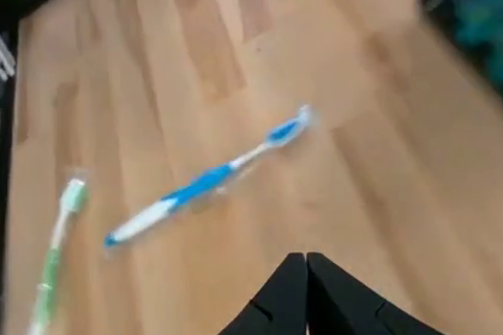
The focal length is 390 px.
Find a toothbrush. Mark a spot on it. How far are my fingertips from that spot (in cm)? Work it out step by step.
Where the fingertips would meet: pixel (311, 272), depth: about 10.9 cm
Toothbrush: pixel (282, 133), depth: about 29.6 cm
Forward = object depth - fingertip depth = 29.6 - 10.9 = 18.7 cm
Right of the fingertips: about -0.4 cm
Down from the fingertips: about -7.3 cm
Distance = sqrt(forward^2 + right^2 + down^2) = sqrt(18.7^2 + (-0.4)^2 + (-7.3)^2) = 20.1 cm
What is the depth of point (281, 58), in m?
0.327
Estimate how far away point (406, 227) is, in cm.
23.6
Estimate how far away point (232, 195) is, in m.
0.293
